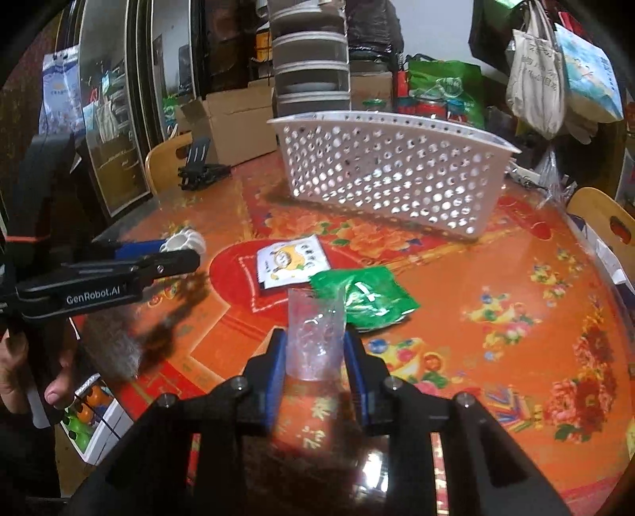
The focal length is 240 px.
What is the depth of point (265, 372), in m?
0.08
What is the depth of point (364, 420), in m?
0.06
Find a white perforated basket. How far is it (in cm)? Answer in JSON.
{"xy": [389, 167], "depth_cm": 23.4}
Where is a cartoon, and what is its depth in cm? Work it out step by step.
Position in the image: (292, 260)
Endpoints: (257, 269), (326, 255)
Size in the image = sqrt((326 - 257)^2 + (269 - 255)^2) = 70 px
Real size ≈ 6.5 cm
Depth = focal length * real size / size in the image = 240 * 6.5 / 70 = 22.3 cm
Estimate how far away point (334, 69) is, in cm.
51.3
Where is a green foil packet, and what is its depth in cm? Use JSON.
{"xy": [365, 298], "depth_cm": 17.8}
